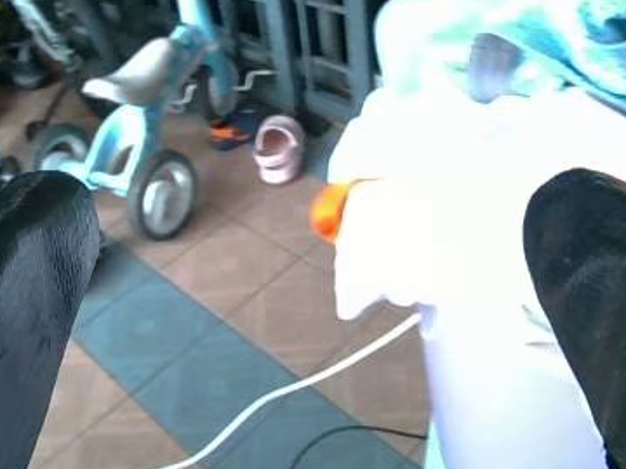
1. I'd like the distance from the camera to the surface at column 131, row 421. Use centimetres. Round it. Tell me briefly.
I'd say 105 centimeters.
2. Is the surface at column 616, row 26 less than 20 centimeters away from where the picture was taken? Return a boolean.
false
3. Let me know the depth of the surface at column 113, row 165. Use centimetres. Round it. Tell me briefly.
Looks like 136 centimeters.
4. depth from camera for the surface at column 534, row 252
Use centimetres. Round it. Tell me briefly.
Roughly 10 centimeters.
